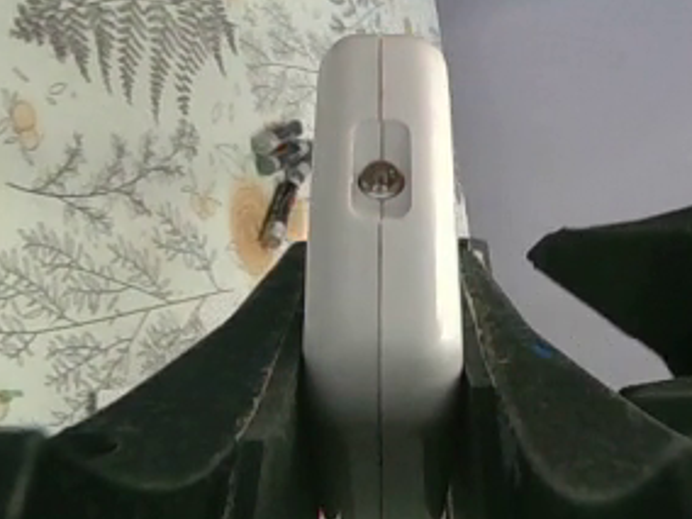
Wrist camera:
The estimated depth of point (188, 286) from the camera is 39.5cm.
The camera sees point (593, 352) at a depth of 80.3cm.
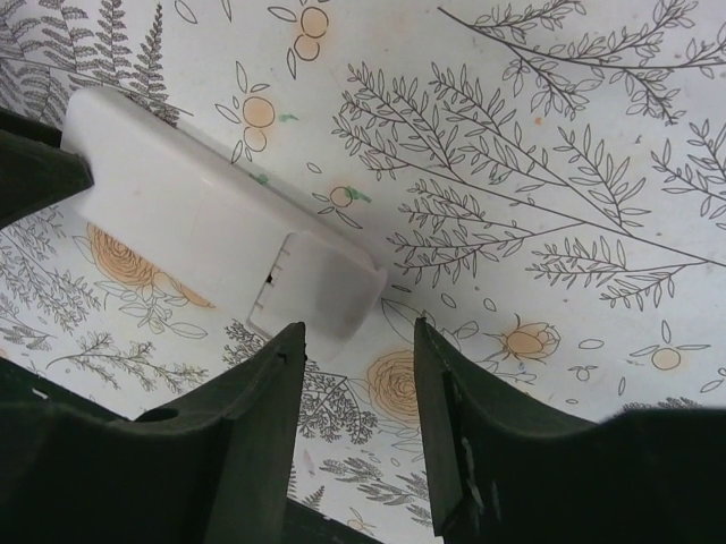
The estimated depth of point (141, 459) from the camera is 4.6cm.
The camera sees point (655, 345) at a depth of 15.8cm.
